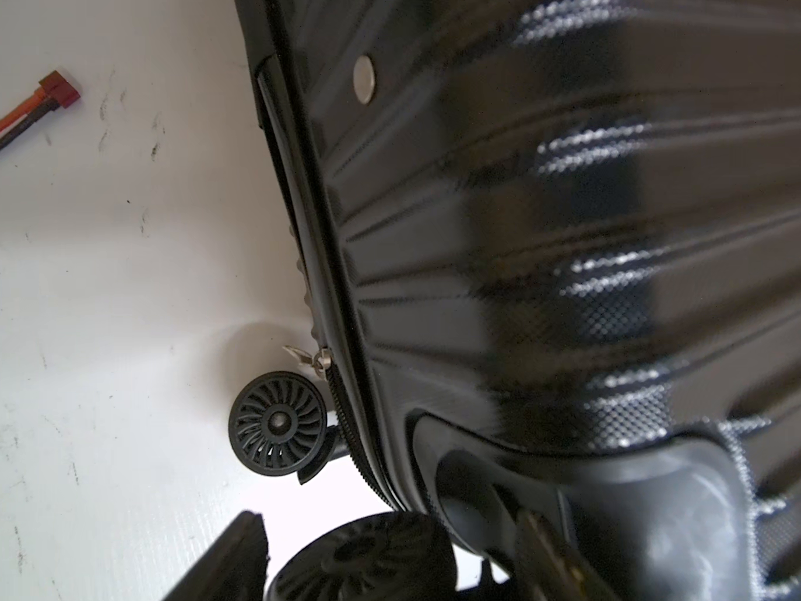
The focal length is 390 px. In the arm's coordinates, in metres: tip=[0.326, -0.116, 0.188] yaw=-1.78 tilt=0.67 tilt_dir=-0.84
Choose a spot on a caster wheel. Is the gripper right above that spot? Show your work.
Caster wheel: at (278, 414)
Going straight down, the gripper lands at: (286, 415)
Gap right in the picture ~ -0.004 m
Gap up in the picture ~ 0.000 m
Picture right, in the arm's axes = (cos(yaw), sin(yaw)) = (cos(-1.78), sin(-1.78)) = (-0.208, -0.978)
Picture up, in the arm's axes = (-sin(yaw), cos(yaw)) = (0.978, -0.208)
Move = gap right * picture right + gap up * picture up = -0.004 * (-0.208, -0.978) + 0.000 * (0.978, -0.208) = (0.001, 0.004) m
Goal = tip + move = (0.326, -0.116) + (0.001, 0.004) = (0.327, -0.112) m
Length of the move = sqrt(0.001**2 + 0.004**2) = 0.004 m
Lined up (within 0.02 m)? 0.004 < 0.02, so yes
